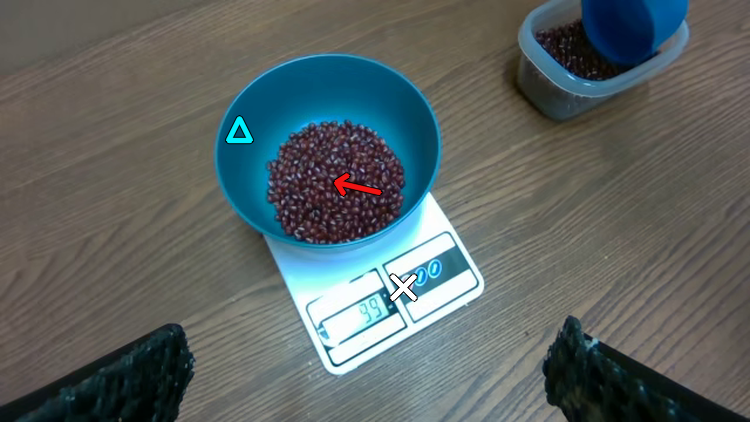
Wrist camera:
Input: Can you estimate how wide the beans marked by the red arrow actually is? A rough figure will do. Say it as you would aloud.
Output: twelve centimetres
